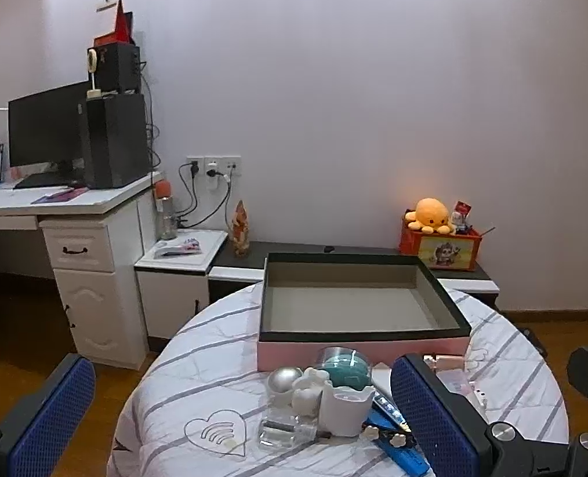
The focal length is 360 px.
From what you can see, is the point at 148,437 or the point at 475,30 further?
the point at 475,30

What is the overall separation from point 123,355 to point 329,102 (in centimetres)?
134.7

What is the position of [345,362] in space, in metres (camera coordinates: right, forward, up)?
(0.060, 0.373, -0.134)

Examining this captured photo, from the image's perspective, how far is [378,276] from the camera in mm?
628

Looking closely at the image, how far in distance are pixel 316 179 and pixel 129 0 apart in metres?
1.21

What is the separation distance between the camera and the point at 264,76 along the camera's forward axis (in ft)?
4.53

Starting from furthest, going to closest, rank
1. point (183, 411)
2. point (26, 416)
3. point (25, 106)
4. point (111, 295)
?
1. point (25, 106)
2. point (111, 295)
3. point (183, 411)
4. point (26, 416)

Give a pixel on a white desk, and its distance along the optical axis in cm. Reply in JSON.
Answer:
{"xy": [46, 214], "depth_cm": 105.6}

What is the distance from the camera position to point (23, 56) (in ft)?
4.32

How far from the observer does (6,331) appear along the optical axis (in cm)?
137.5

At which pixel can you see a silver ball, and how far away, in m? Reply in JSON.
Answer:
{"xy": [285, 382], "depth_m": 0.353}

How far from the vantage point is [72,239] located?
1.08m

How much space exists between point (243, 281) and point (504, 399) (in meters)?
1.04

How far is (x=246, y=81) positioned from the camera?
1.39 meters

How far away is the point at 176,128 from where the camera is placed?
1464 millimetres

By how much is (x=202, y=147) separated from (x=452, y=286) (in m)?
1.18

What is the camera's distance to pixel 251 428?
12.95 inches

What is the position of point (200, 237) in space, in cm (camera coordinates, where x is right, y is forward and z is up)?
(-40.6, 152.8, 0.4)

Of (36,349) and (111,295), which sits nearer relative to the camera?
(111,295)
